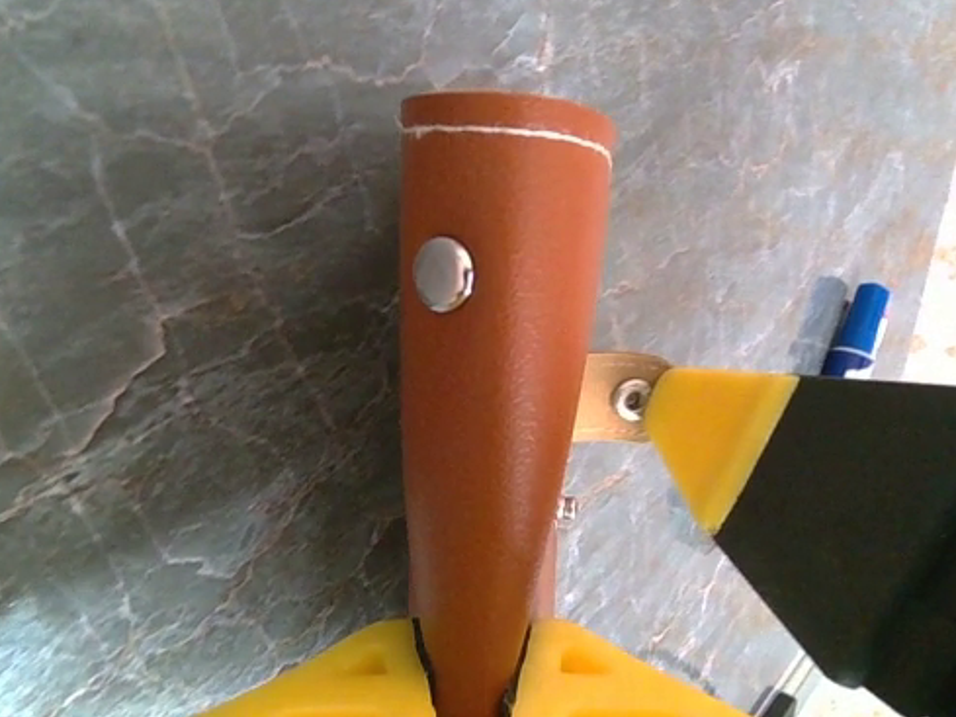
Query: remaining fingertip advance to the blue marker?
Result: 25.3 cm
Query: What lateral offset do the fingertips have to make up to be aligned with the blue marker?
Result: right by 17.3 cm
